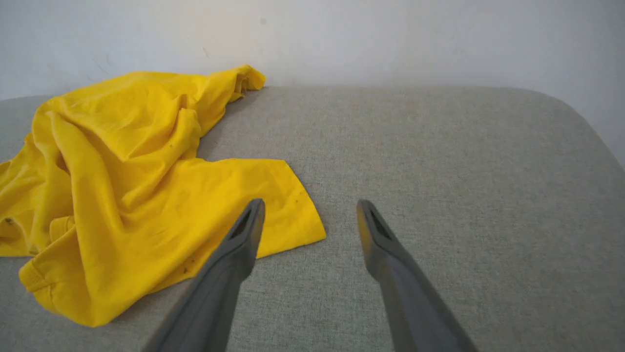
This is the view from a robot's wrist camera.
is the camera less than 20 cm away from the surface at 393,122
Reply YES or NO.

NO

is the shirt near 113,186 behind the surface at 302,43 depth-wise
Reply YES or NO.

NO

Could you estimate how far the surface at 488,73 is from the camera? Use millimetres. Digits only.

382

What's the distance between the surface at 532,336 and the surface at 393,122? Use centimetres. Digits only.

21.5

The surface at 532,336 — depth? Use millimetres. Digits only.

147

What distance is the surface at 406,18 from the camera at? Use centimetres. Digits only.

34.0

